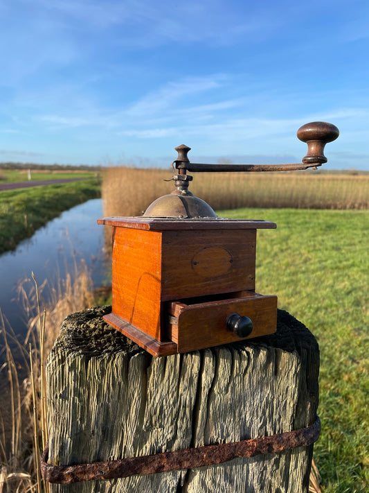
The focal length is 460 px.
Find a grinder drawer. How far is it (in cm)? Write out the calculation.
Position in the image: (220, 320)
Endpoints: (167, 329), (275, 312)
Apparent span = √((275 - 167)² + (329 - 312)²) = 109 px
Real span ≈ 9.9 cm
Depth = focal length · real span / apparent span = 460 · 9.9 / 109 = 41.8 cm
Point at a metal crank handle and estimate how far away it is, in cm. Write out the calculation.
Position in the image: (304, 134)
Endpoints: (178, 168), (337, 136)
Apparent span = √((337 - 178)² + (168 - 136)²) = 162 px
Real span ≈ 16.2 cm
Depth = focal length · real span / apparent span = 460 · 16.2 / 162 = 46.0 cm
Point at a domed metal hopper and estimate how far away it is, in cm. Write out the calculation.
Position in the image: (180, 207)
Endpoints: (147, 207), (212, 209)
Apparent span = √((212 - 147)² + (209 - 207)²) = 65 px
Real span ≈ 6.7 cm
Depth = focal length · real span / apparent span = 460 · 6.7 / 65 = 47.4 cm
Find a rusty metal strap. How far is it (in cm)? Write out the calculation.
Position in the image: (178, 457)
Endpoints: (43, 476), (317, 437)
Apparent span = √((317 - 43)² + (476 - 437)²) = 277 px
Real span ≈ 24.4 cm
Depth = focal length · real span / apparent span = 460 · 24.4 / 277 = 40.5 cm
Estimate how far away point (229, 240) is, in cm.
46.6
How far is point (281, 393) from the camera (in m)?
0.438
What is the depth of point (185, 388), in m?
0.411
